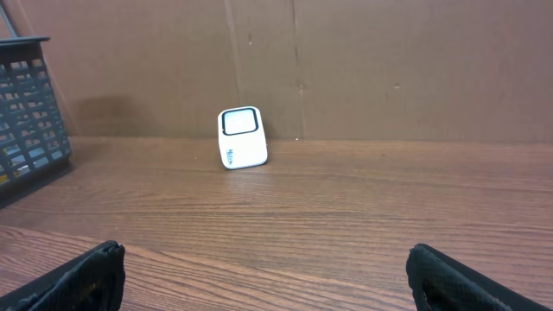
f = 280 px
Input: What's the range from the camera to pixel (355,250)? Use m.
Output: about 0.331 metres
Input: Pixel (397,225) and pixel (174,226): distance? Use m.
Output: about 0.310 metres
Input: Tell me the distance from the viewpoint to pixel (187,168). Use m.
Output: about 0.579 metres
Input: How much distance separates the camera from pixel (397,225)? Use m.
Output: about 0.359 metres
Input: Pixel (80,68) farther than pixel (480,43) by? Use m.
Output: about 0.321 metres
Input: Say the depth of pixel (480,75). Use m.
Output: about 0.486 metres
